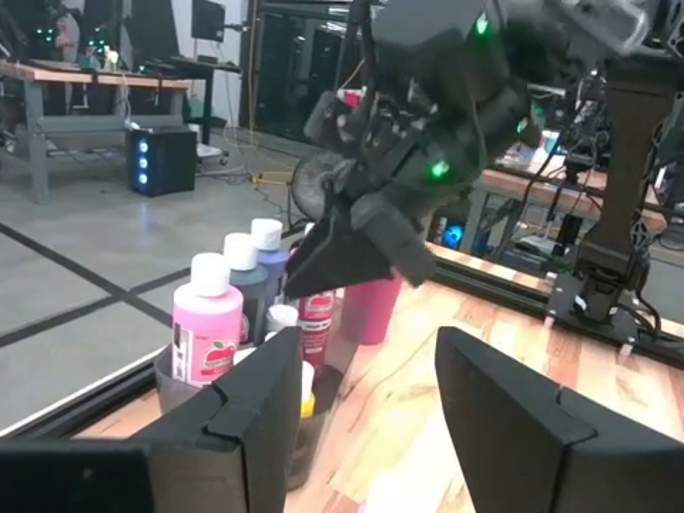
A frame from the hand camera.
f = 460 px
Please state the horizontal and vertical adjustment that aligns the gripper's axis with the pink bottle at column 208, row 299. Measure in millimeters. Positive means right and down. -100, 81
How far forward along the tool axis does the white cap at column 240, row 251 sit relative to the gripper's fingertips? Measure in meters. 0.255
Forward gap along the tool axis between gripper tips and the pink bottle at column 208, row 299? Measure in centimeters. 19.9
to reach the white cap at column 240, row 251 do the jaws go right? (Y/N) N
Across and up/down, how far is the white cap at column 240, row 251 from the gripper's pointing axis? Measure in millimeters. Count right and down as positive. -88, 64
